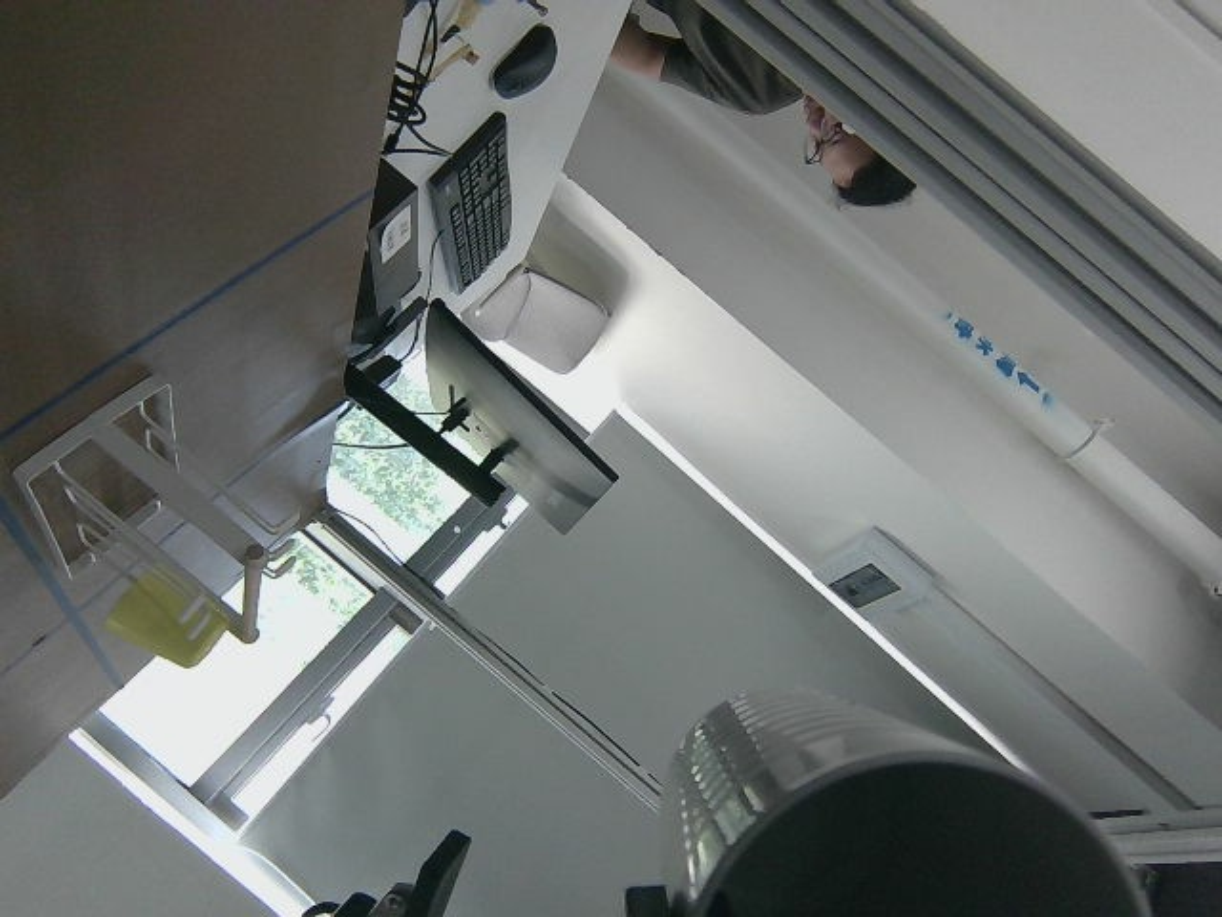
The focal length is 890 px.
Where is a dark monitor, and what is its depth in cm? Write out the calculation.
Pixel: (527, 444)
Opposite edges: (426, 347), (590, 505)
Size in the image = √((590 - 426)² + (505 - 347)²) = 228 px
Physical size ≈ 31.1 cm
Depth = focal length × physical size / size in the image = 890 × 31.1 / 228 = 121.4 cm
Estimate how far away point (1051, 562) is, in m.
2.411
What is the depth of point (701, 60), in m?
1.734
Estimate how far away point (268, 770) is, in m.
2.535
